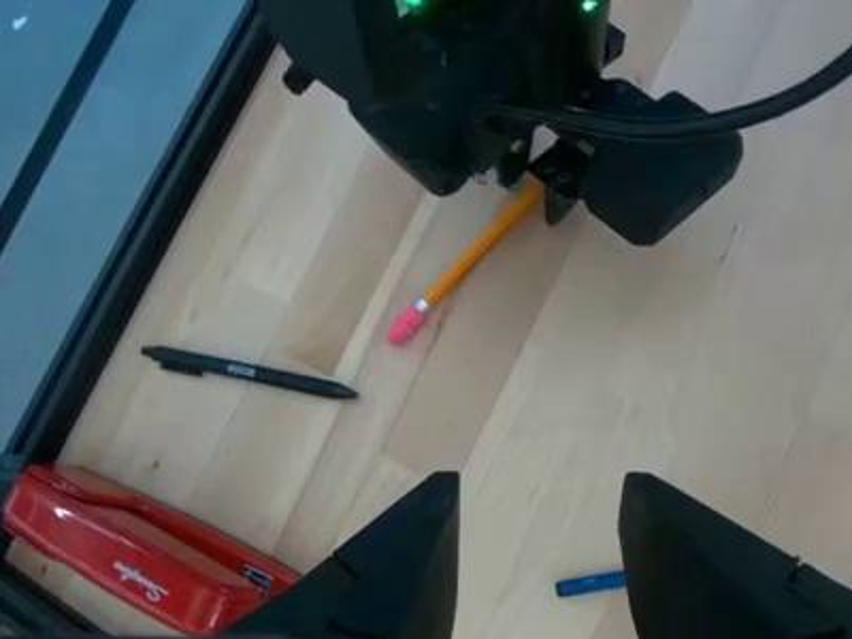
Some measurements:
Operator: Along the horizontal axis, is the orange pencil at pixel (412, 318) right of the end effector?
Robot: Nope
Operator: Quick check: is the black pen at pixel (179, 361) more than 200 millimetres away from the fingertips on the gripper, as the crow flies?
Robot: Yep
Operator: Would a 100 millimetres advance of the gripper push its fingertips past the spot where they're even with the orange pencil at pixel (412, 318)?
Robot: Nope
